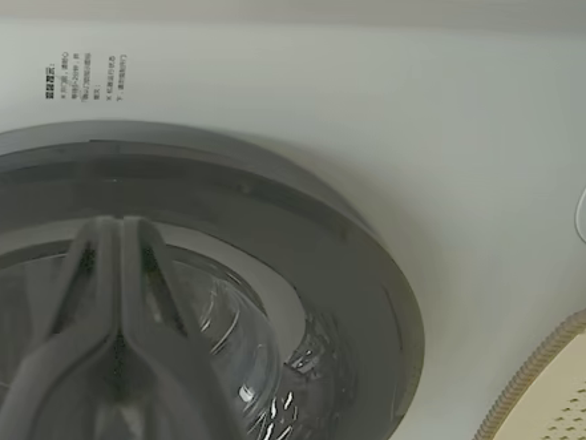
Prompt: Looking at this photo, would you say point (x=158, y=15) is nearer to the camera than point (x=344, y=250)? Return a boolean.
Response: true

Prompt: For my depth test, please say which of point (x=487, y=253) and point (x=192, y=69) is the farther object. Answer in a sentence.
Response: It would be point (x=487, y=253).

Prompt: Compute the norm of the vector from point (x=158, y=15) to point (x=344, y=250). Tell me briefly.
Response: Roughly 17.7 cm in a straight line.

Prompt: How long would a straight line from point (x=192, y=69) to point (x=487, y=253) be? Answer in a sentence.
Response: They're about 27.0 cm apart.

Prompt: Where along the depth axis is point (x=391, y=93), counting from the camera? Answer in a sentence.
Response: I'd estimate 41.0 cm.

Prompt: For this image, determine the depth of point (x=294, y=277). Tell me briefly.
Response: About 42.7 cm from the camera.

